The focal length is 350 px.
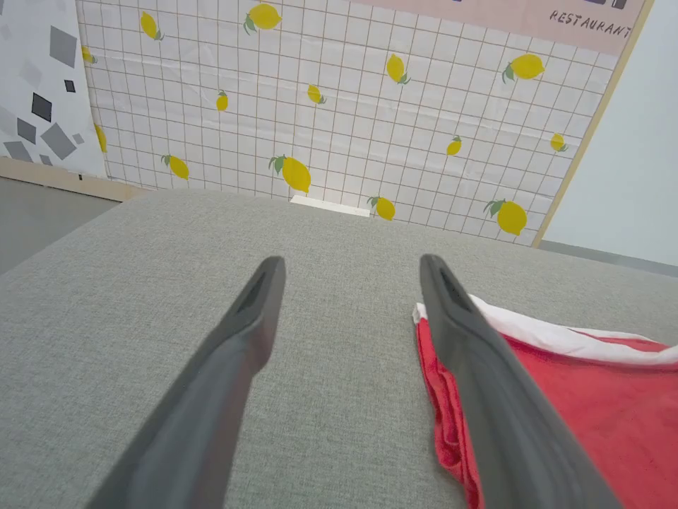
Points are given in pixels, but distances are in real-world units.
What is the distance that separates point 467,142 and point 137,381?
827 millimetres

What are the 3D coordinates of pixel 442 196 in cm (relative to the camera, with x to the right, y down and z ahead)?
(27.0, -15.5, 90.2)

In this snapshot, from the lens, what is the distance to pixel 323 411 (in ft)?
0.672

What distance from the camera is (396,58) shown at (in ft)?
2.452

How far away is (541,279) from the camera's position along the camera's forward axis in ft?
1.172

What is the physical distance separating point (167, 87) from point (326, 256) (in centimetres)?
78.2

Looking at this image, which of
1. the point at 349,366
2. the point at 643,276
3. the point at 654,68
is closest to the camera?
the point at 349,366

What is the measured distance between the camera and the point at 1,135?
98.4 centimetres

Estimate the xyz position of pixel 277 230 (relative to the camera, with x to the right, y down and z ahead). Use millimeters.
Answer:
(-66, -26, 370)

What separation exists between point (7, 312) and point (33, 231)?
0.875 meters

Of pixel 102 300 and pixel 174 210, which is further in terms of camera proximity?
pixel 174 210

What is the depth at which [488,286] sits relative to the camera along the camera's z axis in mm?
331

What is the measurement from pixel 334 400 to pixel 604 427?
16.2 cm

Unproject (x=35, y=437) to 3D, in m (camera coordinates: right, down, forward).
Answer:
(-0.158, 0.096, 0.174)

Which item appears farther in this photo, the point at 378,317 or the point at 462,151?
the point at 462,151

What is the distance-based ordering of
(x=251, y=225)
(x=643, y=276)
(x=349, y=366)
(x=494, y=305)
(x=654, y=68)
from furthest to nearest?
(x=654, y=68), (x=643, y=276), (x=251, y=225), (x=494, y=305), (x=349, y=366)

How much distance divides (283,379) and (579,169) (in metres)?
1.062

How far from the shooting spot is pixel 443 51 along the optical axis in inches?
28.78

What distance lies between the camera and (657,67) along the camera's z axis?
79.3 cm

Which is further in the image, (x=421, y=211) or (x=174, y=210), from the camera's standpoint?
(x=421, y=211)

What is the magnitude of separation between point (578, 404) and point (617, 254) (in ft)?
3.704

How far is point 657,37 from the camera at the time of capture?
2.490 ft

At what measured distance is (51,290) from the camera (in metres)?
0.265
